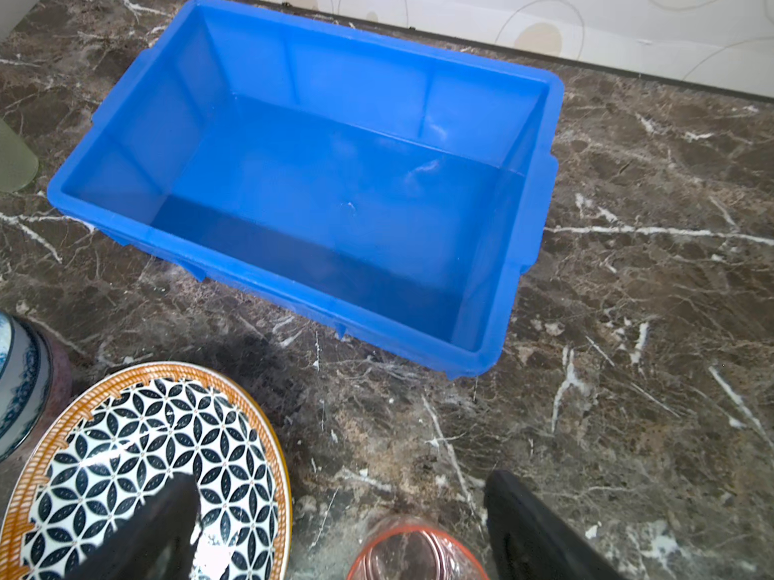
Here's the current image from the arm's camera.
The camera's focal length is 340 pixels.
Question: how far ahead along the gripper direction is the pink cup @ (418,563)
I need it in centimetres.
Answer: 8.1

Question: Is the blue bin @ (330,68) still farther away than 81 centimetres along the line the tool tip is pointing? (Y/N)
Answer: N

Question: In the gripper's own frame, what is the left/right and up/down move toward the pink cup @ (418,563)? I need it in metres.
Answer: right: 0.059; down: 0.195

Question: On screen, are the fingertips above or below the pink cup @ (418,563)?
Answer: above

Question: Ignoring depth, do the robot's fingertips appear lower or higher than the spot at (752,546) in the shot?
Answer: higher

